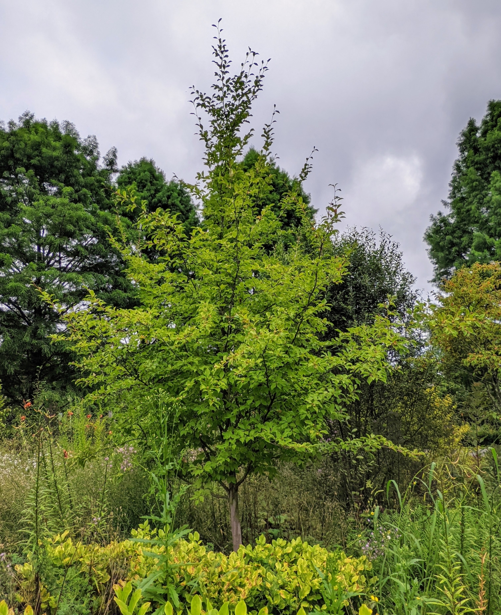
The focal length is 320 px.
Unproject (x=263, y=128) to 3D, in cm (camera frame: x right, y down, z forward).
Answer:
(12, -162, 290)

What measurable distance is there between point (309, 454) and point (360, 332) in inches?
45.3

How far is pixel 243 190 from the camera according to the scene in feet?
8.59

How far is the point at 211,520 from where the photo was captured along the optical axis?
3.50 meters

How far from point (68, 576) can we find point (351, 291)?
4.62 m

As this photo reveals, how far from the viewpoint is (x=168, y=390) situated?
2.77m

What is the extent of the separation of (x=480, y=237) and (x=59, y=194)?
16.7 m

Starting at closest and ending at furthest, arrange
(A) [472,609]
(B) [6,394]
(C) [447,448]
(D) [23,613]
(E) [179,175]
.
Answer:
(A) [472,609] < (D) [23,613] < (E) [179,175] < (C) [447,448] < (B) [6,394]

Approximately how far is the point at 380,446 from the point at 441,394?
11.2ft

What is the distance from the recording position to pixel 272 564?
1840mm

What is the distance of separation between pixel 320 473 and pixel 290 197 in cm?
379

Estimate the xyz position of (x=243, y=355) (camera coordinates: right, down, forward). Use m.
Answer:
(-0.05, 0.34, 2.29)

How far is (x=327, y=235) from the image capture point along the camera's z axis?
2414mm

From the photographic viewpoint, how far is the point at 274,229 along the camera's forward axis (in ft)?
10.7

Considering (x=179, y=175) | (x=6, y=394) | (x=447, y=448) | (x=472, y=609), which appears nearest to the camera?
(x=472, y=609)

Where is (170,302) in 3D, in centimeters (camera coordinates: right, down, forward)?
(-71, -5, 284)

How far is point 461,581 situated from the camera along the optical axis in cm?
182

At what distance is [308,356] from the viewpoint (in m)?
2.43

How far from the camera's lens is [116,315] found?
2.64 m

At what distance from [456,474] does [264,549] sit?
2891mm

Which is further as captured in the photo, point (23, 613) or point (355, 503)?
point (355, 503)

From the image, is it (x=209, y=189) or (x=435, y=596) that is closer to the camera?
(x=435, y=596)
